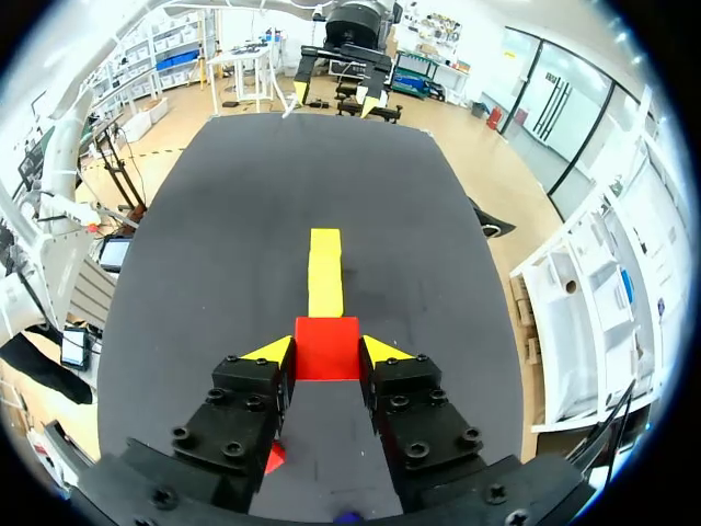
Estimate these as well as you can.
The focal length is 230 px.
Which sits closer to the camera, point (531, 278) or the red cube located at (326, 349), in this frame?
The red cube located at (326, 349) is closer.
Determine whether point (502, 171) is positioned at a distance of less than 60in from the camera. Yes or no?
No.
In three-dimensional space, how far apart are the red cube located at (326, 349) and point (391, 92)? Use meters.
Approximately 4.077m.
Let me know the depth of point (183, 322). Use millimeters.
It's 252mm away.
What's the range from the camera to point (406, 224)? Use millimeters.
390mm or so.
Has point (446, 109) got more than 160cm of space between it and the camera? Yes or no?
Yes.
